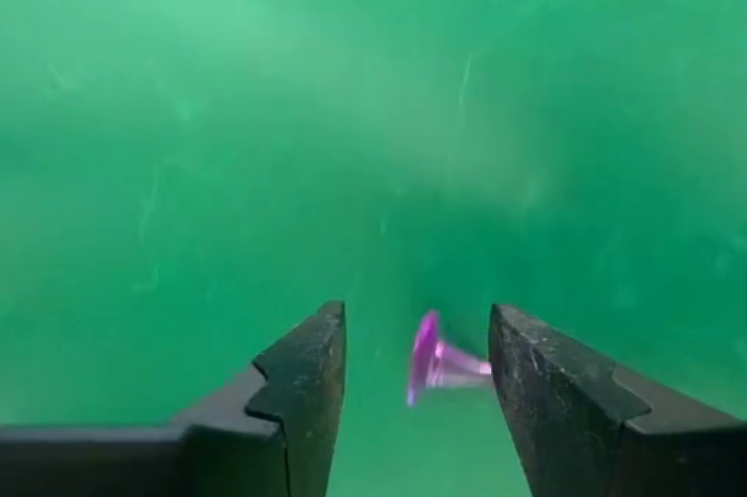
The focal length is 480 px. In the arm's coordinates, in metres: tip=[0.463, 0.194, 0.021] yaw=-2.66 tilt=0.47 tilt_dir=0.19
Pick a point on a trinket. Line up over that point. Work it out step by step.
Trinket: at (439, 362)
Spot straight below the gripper: (451, 310)
Gap right in the picture ~ -0.002 m
Gap up in the picture ~ -0.015 m
Picture right, in the arm's axes = (cos(yaw), sin(yaw)) = (cos(-2.66), sin(-2.66)) = (-0.886, -0.463)
Picture up, in the arm's axes = (-sin(yaw), cos(yaw)) = (0.463, -0.886)
Move = gap right * picture right + gap up * picture up = -0.002 * (-0.886, -0.463) + (-0.015) * (0.463, -0.886) = (-0.005, 0.014) m
New position = tip + move = (0.463, 0.194) + (-0.005, 0.014) = (0.458, 0.208) m
Length of the move = sqrt((-0.005)**2 + 0.014**2) = 0.015 m
Lined up already (within 0.02 m)? 0.015 < 0.02, so yes
